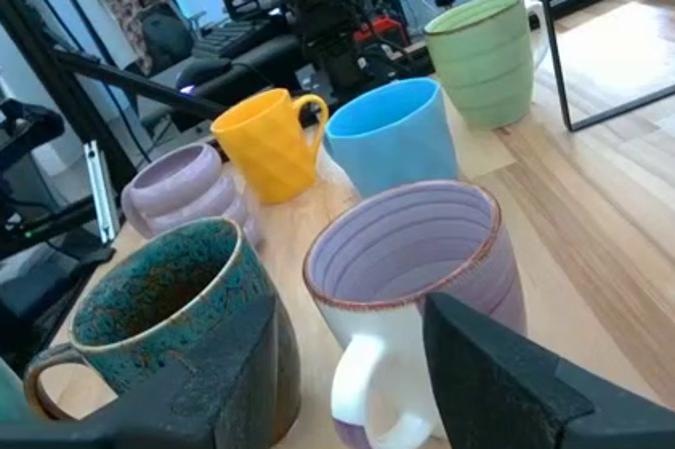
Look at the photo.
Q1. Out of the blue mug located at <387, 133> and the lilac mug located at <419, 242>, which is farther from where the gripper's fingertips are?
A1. The blue mug.

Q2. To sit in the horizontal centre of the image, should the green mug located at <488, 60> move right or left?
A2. Left.

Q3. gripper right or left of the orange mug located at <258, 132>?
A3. Right.

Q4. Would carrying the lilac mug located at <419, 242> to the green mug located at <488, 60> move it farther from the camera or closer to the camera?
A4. Farther.

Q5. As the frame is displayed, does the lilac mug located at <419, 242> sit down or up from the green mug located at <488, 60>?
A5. Down.

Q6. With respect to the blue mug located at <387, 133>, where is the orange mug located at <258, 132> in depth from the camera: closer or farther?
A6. Farther.

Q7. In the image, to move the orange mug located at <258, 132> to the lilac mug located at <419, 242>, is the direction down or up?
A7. Down.

